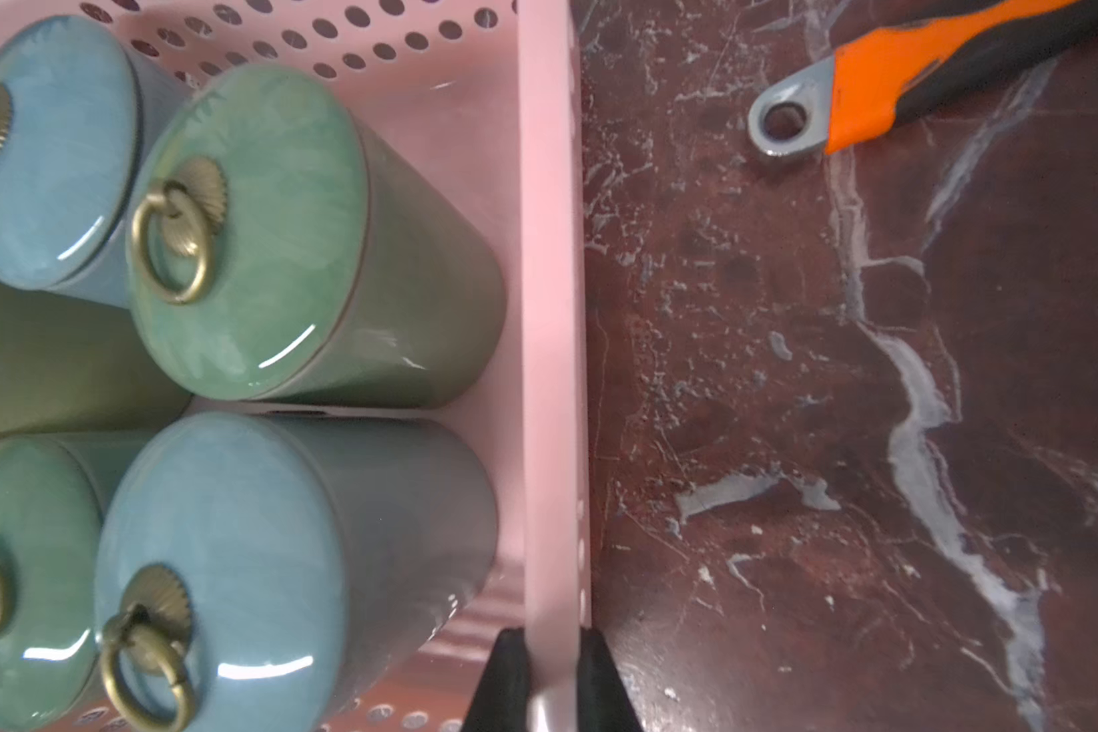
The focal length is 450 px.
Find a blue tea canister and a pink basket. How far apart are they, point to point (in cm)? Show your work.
Blue tea canister: pixel (298, 543), depth ≈ 9.8 cm
Pink basket: pixel (458, 76), depth ≈ 18.8 cm
Difference in the image plane ≈ 15.5 cm
Depth difference = 18.8 - 9.8 = 9.0 cm
Straight-line distance = √(difference in the image plane² + depth difference²) = √(15.5² + 9.0²) = 17.9 cm
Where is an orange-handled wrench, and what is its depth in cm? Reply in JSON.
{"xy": [907, 68], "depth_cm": 13.1}
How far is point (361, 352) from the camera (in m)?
0.119
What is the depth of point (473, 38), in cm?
17.3
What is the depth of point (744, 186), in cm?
15.7
